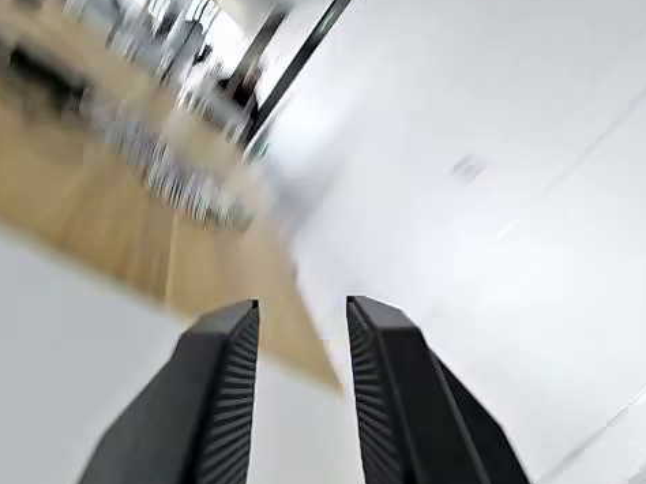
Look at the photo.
the surface at x=187, y=349 distance from lens:
7.1cm
viewer distance to the surface at x=134, y=246:
51.6cm
the surface at x=6, y=119 observed depth:
54.4cm
d(the surface at x=134, y=246, the surface at x=410, y=325):
50.9cm
